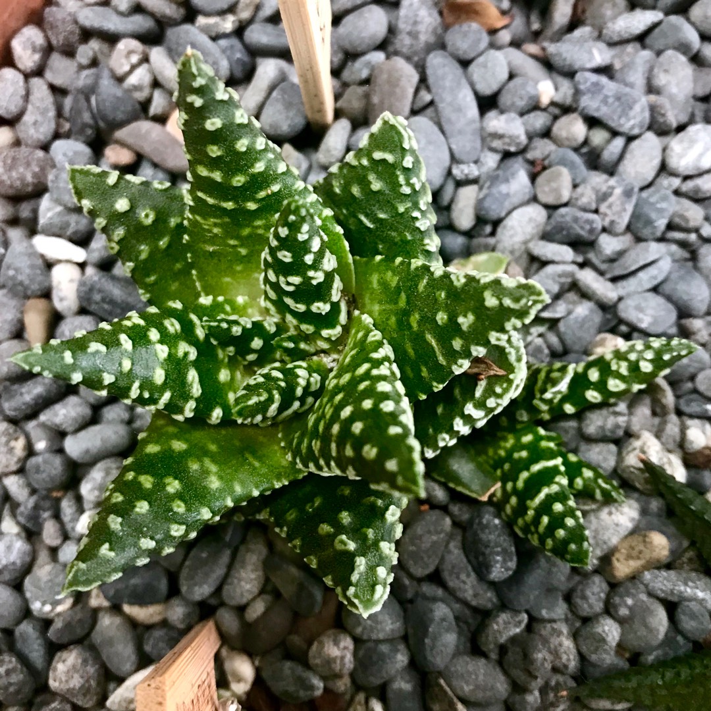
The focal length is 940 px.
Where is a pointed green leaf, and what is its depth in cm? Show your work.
Location: (228, 183)
Edge pixels: (196, 52), (247, 295)
Apparent span = √((247 − 196)² + (295 − 52)²) = 248 px
Actual span ≈ 3.5 cm
Distance from the camera = focal length × actual span / apparent span = 940 × 3.5 / 248 = 13.3 cm
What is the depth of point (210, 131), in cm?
12.7
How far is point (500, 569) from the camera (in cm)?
15.2
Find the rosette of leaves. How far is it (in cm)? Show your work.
Location: (283, 347)
Edge pixels: (236, 95), (326, 581)
Apparent span = √((326 − 236)² + (581 − 95)²) = 494 px
Actual span ≈ 7.0 cm
Distance from the camera = focal length × actual span / apparent span = 940 × 7.0 / 494 = 13.3 cm
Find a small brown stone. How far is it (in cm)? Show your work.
Location: (636, 555)
Edge pixels: (603, 574), (666, 538)
Apparent span = √((666 − 603)² + (574 − 538)²) = 73 px
Actual span ≈ 1.2 cm
Distance from the camera = focal length × actual span / apparent span = 940 × 1.2 / 73 = 15.5 cm
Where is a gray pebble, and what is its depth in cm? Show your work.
Location: (454, 106)
Edge pixels: (437, 51), (471, 160)
Apparent span = √((471 − 437)² + (160 − 51)²) = 114 px
Actual span ≈ 2.1 cm
Distance from the camera = focal length × actual span / apparent span = 940 × 2.1 / 114 = 17.3 cm
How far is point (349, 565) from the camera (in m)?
0.128
